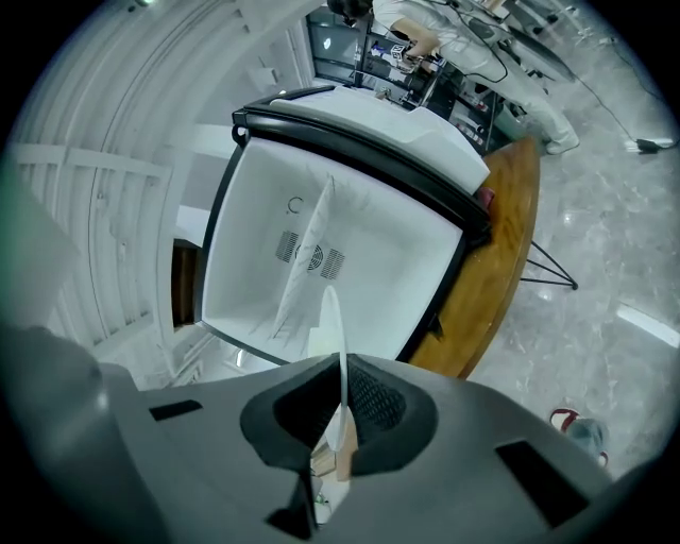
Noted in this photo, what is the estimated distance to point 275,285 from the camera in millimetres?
564

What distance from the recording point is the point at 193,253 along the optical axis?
2.277 metres

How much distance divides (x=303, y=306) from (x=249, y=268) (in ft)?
0.747

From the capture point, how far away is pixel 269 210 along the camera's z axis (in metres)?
0.492

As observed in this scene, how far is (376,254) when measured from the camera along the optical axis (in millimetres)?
560

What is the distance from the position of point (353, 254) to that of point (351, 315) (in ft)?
0.714

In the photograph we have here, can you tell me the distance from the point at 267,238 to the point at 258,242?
0.119 feet

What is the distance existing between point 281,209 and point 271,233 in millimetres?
88

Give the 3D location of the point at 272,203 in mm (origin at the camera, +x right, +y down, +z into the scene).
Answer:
(-225, -243, 489)

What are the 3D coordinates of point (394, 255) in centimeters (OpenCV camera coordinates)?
(19.7, -7.4, 56.1)

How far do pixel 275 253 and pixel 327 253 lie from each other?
0.186 m

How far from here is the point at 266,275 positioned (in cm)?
55.0

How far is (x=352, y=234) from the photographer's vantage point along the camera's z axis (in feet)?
1.774

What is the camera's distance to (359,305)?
57.7 centimetres

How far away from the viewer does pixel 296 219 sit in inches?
20.99

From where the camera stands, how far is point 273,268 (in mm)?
553

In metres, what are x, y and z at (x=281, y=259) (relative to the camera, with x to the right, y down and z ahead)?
(-0.210, -0.058, 0.553)
